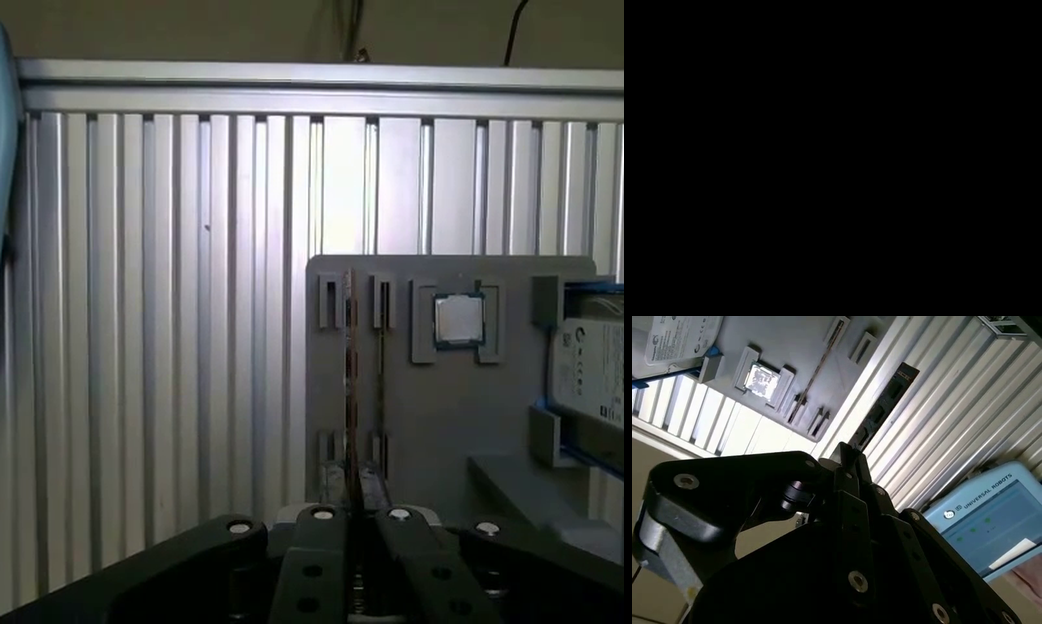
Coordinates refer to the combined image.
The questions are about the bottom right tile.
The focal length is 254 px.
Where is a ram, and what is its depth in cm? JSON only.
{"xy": [885, 406], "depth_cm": 14.0}
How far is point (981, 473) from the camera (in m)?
0.373
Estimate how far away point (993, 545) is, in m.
0.436
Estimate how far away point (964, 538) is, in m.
0.428
